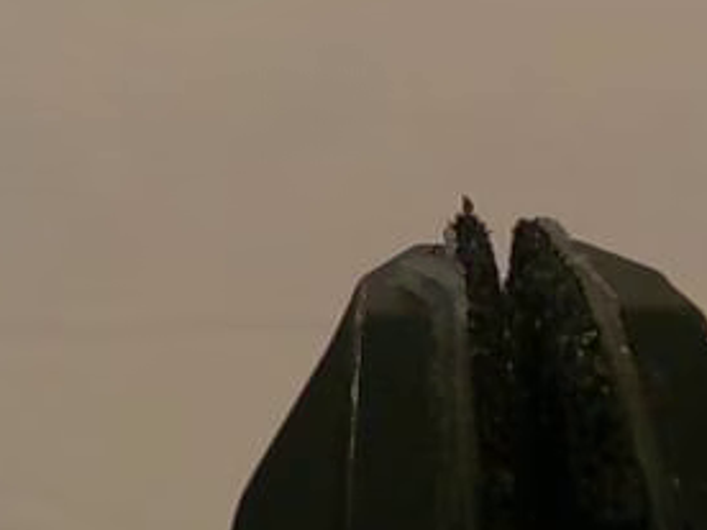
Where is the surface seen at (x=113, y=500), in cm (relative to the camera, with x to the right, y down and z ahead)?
(-4.7, 4.6, 21.1)

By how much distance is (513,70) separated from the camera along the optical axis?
0.250 metres

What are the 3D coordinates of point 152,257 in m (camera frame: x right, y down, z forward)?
(-0.045, -0.002, 0.237)

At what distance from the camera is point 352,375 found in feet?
0.241

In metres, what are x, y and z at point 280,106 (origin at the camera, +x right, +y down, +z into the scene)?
(-0.018, -0.039, 0.254)

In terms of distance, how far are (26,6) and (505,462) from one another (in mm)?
252

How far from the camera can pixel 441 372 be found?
2.83 inches

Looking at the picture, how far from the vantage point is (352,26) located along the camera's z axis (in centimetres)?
26.4

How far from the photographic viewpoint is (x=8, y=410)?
22.4 centimetres

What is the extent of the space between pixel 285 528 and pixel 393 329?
0.056ft

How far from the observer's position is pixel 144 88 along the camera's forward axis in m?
0.263

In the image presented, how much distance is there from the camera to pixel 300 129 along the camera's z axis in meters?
0.250

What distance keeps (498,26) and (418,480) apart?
0.208 meters

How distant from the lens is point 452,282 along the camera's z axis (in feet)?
0.268

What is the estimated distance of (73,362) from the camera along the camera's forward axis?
227mm
